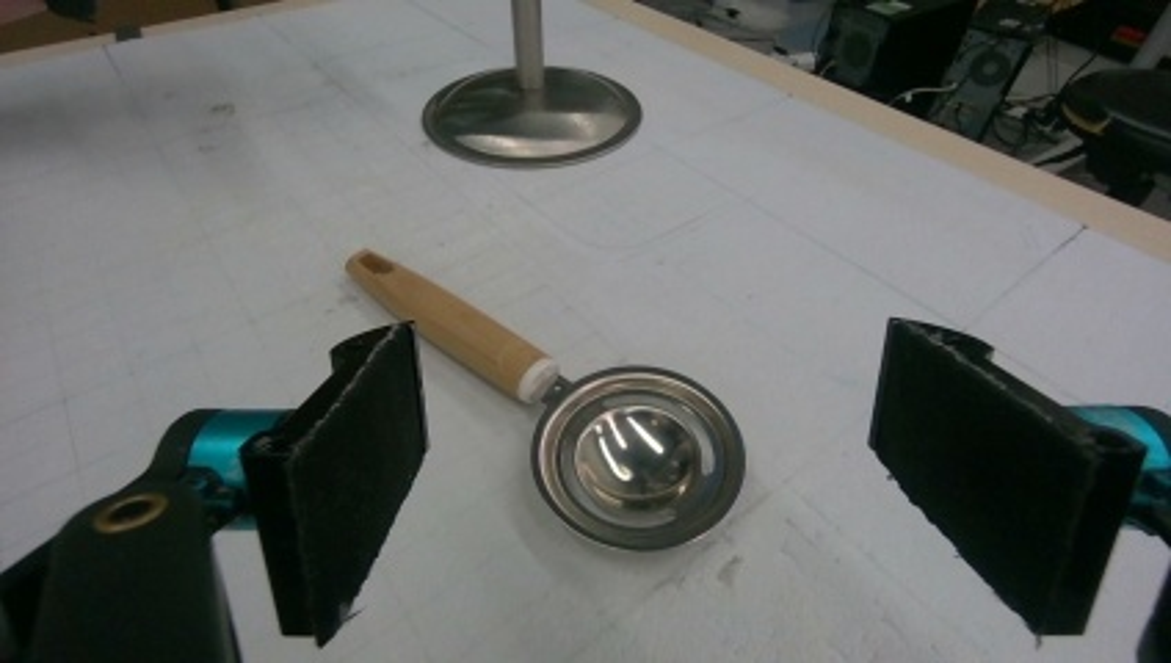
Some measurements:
Q1. Distance of the wooden handle from the lens? [inches] No need to be exact.
A1. 9 in.

Q2. Please tell me the depth of the scoop as seen from the camera. [inches] No need to be exact.
A2. 8 in.

Q3. check: width of the wooden handle < 0.4 in? Yes or no?
A3. No.

